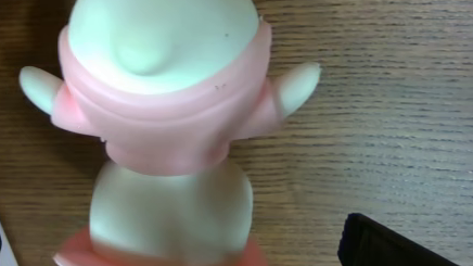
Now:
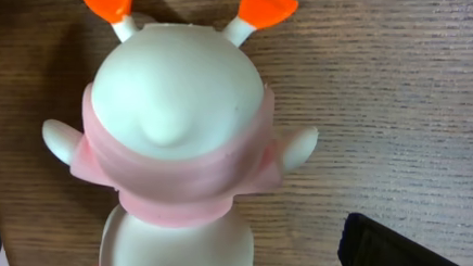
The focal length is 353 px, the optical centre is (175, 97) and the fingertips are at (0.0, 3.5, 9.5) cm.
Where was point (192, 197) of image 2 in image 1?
[182, 138]
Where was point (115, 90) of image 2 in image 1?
[91, 21]
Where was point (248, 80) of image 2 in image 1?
[241, 7]
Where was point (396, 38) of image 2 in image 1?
out of view
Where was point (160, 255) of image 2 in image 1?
[152, 207]
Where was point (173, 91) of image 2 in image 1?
[152, 13]
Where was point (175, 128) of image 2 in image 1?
[155, 54]
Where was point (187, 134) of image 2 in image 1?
[169, 61]
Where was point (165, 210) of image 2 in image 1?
[154, 155]
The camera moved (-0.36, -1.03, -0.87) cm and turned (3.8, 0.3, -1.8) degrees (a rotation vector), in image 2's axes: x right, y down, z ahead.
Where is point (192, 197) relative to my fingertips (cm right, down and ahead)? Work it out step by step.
Match in image 1: (182, 138)
Lens distortion: small
With the camera's turn undone = (182, 138) rotated by (-3.8, -0.3, 1.8) degrees = (179, 162)
Shift in y = 162 − 197 = -35 px
Pixels from centre = 162 − 97 = 65 px
Depth = (focal length × move down − pixels from centre × move ahead) ÷ shift = (353 × (-1.03) − 65 × (-0.87)) ÷ (-35) = (-363.59 − (-56.55)) ÷ (-35) = -307.04 ÷ (-35) = 8.8 cm
Right of the camera = (x − centre x) × depth ÷ focal length = (192 − 175) × 8.8 ÷ 353 = 0.4 cm
Down from the camera = (y − centre y) × depth ÷ focal length = (197 − 97) × 8.8 ÷ 353 = 2.5 cm
Offset = (right, down, depth) − fingertips = (0.4, 2.5, 8.8) − (0.0, 3.5, 9.5) = (0.4, -1.0, -0.7) cm
Is that point where the fingertips would close? maybe
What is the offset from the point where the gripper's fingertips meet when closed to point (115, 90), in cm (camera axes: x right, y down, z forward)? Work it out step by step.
Match in image 1: (91, 21)
Lens distortion: small
With the camera's turn undone = (91, 21) rotated by (-3.8, -0.3, 1.8) degrees = (92, 43)
Shift in y = 43 − 90 = -47 px
Pixels from centre = 43 − 97 = -54 px
Depth = (focal length × move down − pixels from centre × move ahead) ÷ shift = (353 × (-1.03) − (-54) × (-0.87)) ÷ (-47) = (-363.59 − 46.98) ÷ (-47) = -410.57 ÷ (-47) = 8.7 cm
Right of the camera = (x − centre x) × depth ÷ focal length = (115 − 175) × 8.7 ÷ 353 = -1.5 cm
Down from the camera = (y − centre y) × depth ÷ focal length = (90 − 97) × 8.7 ÷ 353 = -0.2 cm
Offset = (right, down, depth) − fingertips = (-1.5, -0.2, 8.7) − (0.0, 3.5, 9.5) = (-1.5, -3.7, -0.8) cm
Is that point where the fingertips would close? no
